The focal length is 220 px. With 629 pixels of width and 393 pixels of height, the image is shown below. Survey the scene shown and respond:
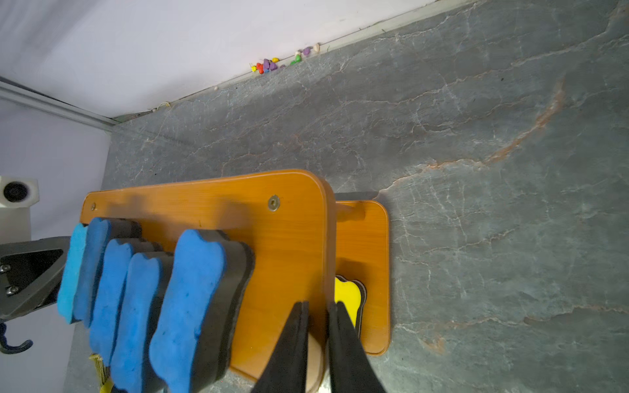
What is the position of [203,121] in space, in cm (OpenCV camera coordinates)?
(-20.7, -12.1, 40.7)

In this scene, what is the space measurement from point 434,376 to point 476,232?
0.12 meters

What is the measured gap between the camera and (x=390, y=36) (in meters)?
0.26

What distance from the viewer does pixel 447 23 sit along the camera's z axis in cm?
23.0

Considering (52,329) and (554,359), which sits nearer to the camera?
(554,359)

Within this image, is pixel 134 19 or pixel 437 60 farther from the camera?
pixel 134 19

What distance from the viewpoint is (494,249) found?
0.604 ft

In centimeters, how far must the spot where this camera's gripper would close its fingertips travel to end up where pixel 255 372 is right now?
3.5

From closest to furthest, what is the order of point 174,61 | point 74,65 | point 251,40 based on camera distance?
1. point 251,40
2. point 174,61
3. point 74,65

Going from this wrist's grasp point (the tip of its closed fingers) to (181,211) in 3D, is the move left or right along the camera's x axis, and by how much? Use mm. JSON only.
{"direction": "left", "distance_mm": 84}

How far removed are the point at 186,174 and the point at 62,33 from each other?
26.2 centimetres

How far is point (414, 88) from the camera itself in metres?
0.23

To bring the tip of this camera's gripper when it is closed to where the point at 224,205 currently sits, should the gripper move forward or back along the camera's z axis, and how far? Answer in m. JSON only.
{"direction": "forward", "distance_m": 0.025}

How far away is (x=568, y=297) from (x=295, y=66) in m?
0.36

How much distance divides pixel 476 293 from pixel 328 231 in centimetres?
17.3

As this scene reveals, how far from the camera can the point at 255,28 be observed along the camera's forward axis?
0.30 meters

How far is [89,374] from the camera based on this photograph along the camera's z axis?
473 mm

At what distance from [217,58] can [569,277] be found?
18.79 inches

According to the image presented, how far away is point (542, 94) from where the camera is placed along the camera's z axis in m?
0.18

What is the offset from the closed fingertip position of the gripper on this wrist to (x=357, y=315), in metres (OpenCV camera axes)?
(0.038, 0.057, 0.110)

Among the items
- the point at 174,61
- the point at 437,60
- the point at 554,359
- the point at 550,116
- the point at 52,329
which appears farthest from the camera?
the point at 52,329

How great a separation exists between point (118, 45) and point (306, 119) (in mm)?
335

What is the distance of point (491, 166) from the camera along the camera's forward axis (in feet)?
0.64

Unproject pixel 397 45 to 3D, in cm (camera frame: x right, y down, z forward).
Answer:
(9.3, -15.5, 25.2)

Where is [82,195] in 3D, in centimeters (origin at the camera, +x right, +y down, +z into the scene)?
(-60.2, 1.0, 56.8)

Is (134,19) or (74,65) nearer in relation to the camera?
(134,19)

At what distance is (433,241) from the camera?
8.09 inches
